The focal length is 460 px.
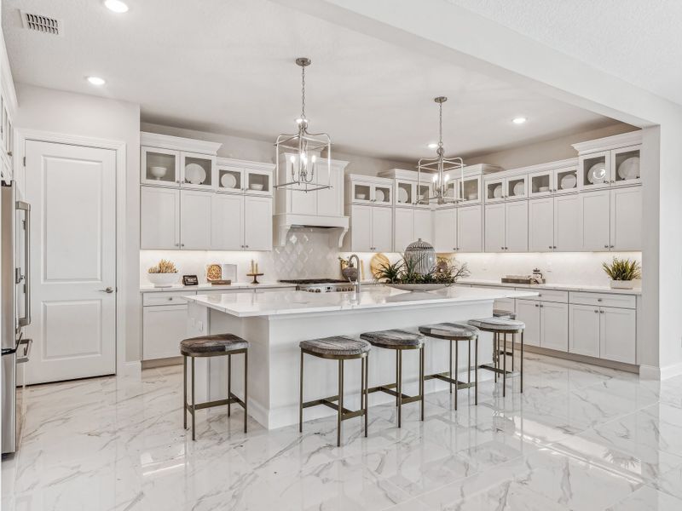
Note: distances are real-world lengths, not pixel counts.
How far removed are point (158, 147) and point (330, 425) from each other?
365 centimetres

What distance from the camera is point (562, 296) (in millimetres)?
5452

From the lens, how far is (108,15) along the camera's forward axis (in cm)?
302

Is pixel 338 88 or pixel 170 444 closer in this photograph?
pixel 170 444

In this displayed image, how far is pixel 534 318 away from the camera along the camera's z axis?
5.73 metres

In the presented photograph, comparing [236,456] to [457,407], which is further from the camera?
[457,407]

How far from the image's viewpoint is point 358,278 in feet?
13.6

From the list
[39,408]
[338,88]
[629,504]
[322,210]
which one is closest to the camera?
[629,504]

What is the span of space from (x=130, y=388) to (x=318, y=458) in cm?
229

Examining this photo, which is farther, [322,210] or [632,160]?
[322,210]

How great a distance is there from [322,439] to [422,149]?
490 cm

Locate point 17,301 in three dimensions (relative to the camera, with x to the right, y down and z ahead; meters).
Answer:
(-1.93, 0.27, 2.70)

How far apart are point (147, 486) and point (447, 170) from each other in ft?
19.9

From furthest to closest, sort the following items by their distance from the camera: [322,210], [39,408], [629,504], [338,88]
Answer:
[322,210], [338,88], [39,408], [629,504]

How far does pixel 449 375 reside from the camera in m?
4.03

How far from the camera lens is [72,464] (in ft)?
8.69

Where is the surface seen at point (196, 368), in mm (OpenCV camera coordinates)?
(-1161, 907, 3655)

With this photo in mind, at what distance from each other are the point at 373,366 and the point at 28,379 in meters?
3.19

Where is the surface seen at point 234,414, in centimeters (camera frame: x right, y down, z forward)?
(-82, 122, 350)

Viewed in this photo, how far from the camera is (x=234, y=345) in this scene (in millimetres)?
3055

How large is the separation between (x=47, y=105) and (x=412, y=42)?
11.5 feet

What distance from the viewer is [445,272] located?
4814mm

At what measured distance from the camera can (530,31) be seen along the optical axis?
10.7 feet
